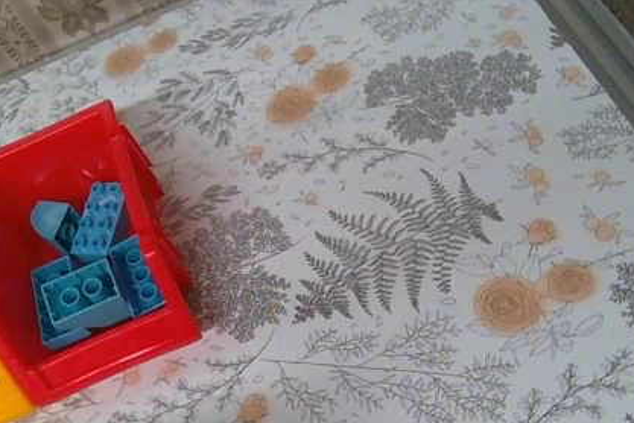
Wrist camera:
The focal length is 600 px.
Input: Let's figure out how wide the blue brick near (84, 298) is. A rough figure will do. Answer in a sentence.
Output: My estimate is 5 cm.
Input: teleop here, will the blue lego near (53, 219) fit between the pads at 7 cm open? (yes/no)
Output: Yes
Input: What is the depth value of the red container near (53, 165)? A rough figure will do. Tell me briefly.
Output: Approximately 44 cm.
